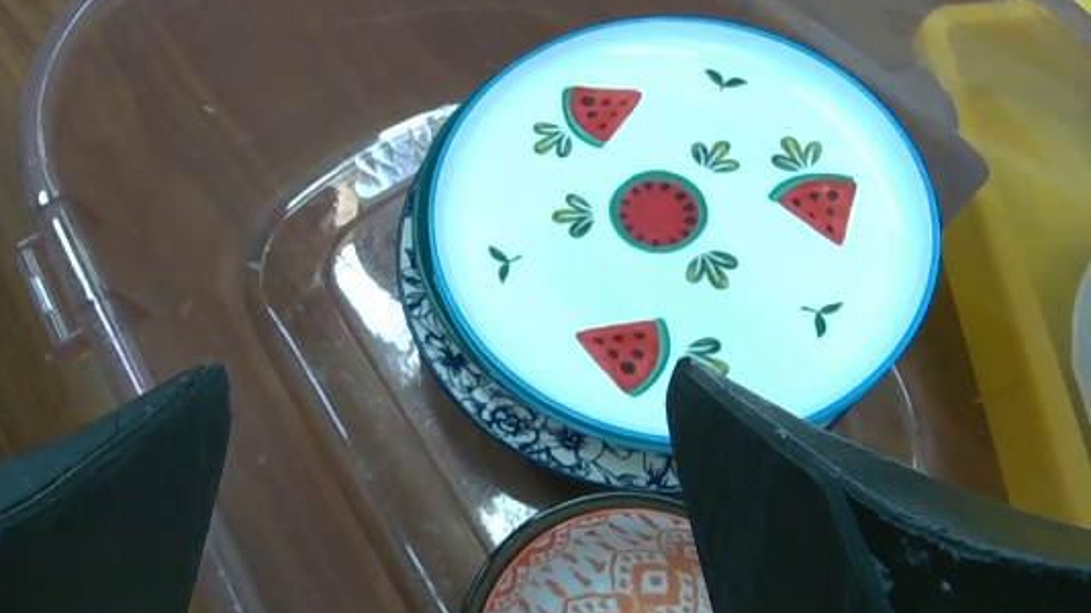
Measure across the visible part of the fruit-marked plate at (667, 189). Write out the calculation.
Actual size ≈ 20.8 cm
Opposite edges: (424, 271), (930, 186)
Apparent size = √((930 - 424)² + (271 - 186)²) = 513 px
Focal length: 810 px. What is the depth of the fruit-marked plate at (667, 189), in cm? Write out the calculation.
Distance from the camera = focal length · actual size / apparent size = 810 · 20.8 / 513 = 32.8 cm
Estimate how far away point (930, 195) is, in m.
0.320
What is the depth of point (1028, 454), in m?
0.329
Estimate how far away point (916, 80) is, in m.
0.328
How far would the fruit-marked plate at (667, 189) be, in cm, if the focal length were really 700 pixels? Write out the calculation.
Distance from the camera = focal length · actual size / apparent size = 700 · 20.8 / 513 = 28.4 cm
